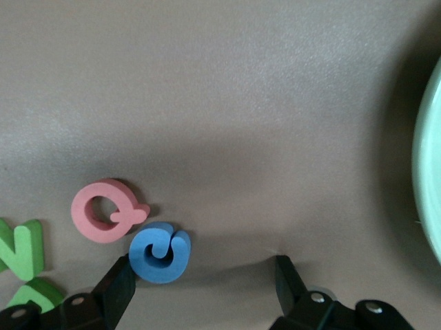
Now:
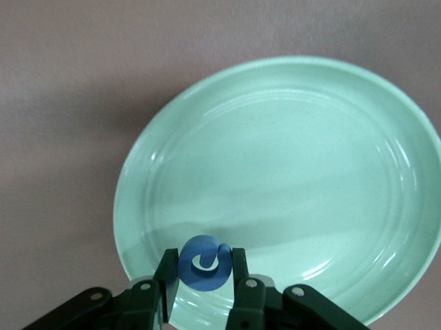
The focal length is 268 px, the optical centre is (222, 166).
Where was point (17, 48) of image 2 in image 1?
out of view
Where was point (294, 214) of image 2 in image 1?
out of view
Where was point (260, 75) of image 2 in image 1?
out of view
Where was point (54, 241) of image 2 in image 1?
[276, 187]
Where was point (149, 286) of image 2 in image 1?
on the gripper
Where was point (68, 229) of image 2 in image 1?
[298, 168]
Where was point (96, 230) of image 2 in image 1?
[336, 169]
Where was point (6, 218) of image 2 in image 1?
[220, 153]
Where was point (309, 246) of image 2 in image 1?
out of view
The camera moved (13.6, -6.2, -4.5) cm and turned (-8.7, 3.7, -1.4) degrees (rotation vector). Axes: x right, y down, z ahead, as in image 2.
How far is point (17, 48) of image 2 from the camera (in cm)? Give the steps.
Match in image 1: out of view, so can't triangulate
Depth by eye ≈ 14.6 cm
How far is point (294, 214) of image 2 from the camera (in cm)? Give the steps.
Match in image 1: out of view, so can't triangulate
Depth by eye ≈ 18.0 cm
